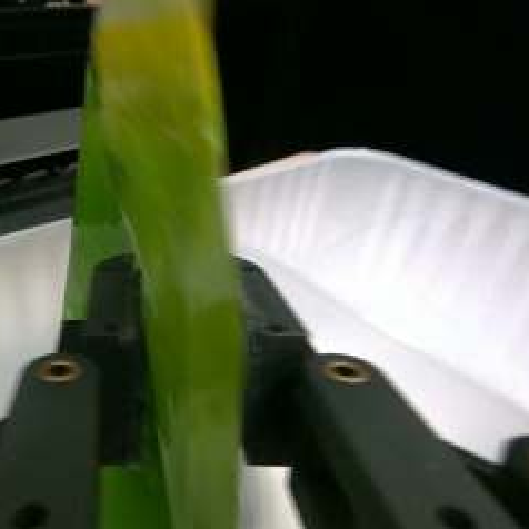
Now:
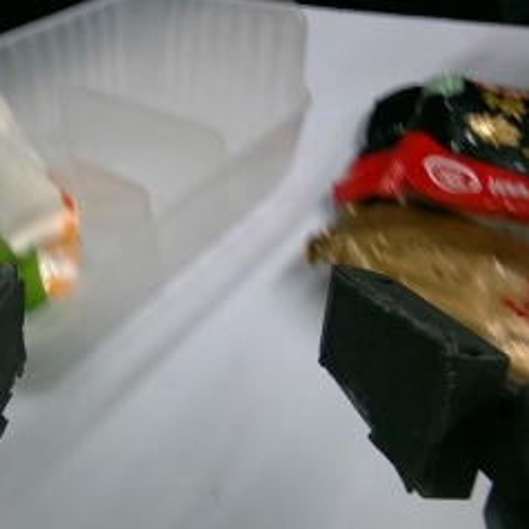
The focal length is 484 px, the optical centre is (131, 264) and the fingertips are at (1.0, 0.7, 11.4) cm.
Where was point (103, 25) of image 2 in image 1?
[303, 182]
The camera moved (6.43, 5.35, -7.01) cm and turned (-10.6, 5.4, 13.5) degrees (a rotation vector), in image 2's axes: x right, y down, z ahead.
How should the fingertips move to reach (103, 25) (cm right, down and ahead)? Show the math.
In image 1: (303, 182)
Lens distortion: small
With the camera's turn undone = (303, 182) rotated by (10.6, -5.4, -13.5) degrees = (227, 56)
Parallax in x = 227 - 103 = 124 px
Pixels from centre = 227 - 131 = 96 px
Depth = (focal length * move right - pixels from centre * move ahead) / parallax = (484 * 6.43 - 96 * (-7.01)) / 124 = (3112.12 - (-672.96)) / 124 = 3785.08 / 124 = 30.5 cm
Right of the camera = (x - centre x) * depth / focal length = (103 - 131) * 30.5 / 484 = -1.8 cm
Down from the camera = (y - centre y) * depth / focal length = (25 - 264) * 30.5 / 484 = -15.1 cm
Offset = (right, down, depth) - fingertips = (-1.8, -15.1, 30.5) - (1.0, 0.7, 11.4) = (-2.8, -15.8, 19.1) cm
Would closing now pinch that exact spot? no
